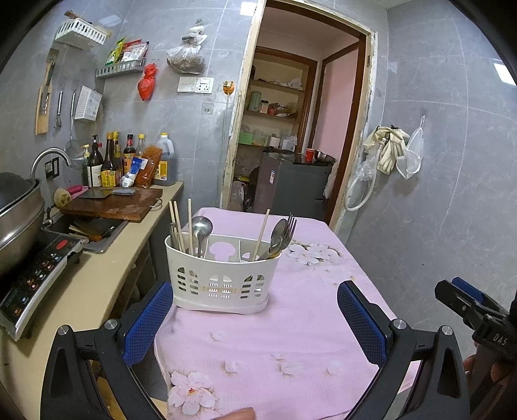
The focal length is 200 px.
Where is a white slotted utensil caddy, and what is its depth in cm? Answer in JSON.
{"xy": [223, 284], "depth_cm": 30.5}
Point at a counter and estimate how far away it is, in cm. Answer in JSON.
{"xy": [107, 268], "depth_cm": 34.8}
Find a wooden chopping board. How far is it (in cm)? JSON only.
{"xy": [113, 204], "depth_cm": 56.1}
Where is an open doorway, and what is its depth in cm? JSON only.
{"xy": [291, 129], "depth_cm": 217.8}
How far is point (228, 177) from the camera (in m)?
1.013
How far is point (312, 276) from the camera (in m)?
0.472
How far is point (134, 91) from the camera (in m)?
0.700
